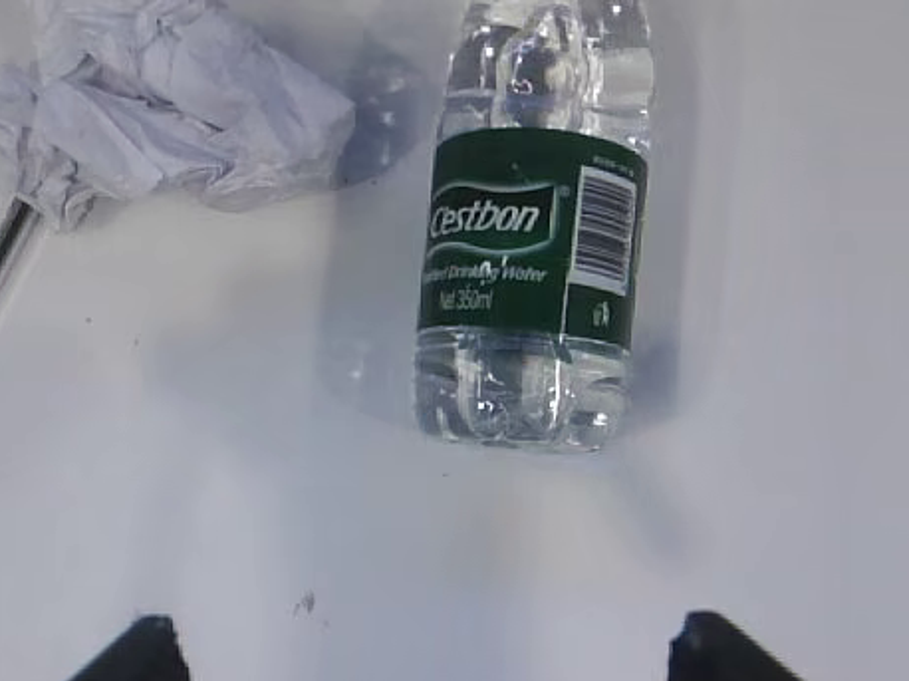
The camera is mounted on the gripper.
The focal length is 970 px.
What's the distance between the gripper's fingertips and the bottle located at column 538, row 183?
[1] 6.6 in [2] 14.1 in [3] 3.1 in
[1] 6.6 in
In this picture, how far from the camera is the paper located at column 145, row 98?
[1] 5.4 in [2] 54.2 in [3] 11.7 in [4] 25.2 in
[3] 11.7 in
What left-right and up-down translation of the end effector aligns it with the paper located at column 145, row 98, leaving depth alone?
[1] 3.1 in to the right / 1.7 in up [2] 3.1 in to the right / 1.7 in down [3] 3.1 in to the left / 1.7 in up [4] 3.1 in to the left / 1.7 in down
[3] 3.1 in to the left / 1.7 in up
